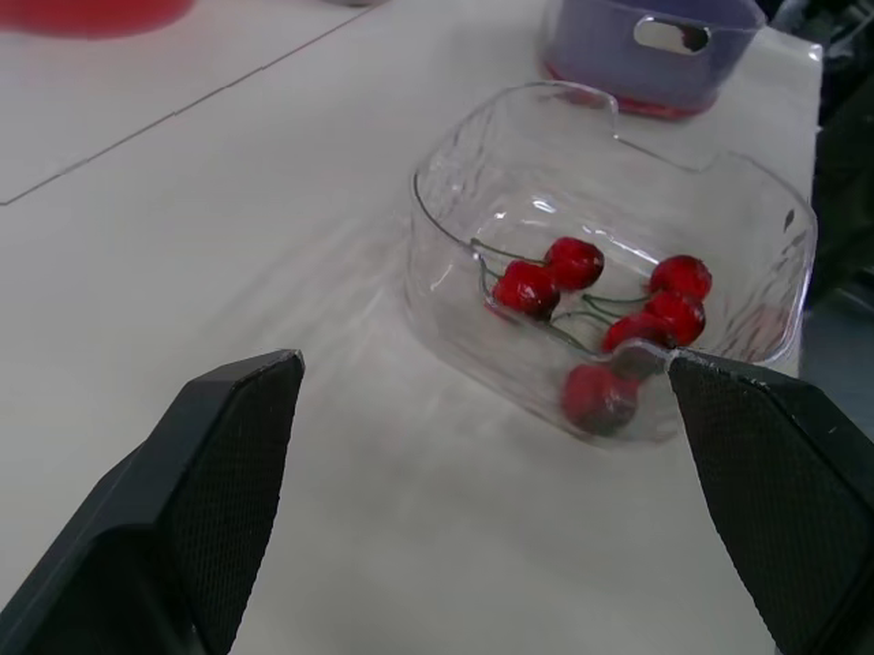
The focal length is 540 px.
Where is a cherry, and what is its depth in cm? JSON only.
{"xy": [575, 262], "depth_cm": 27.7}
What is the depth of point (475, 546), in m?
0.197
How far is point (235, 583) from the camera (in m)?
0.069
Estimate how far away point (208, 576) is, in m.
0.063
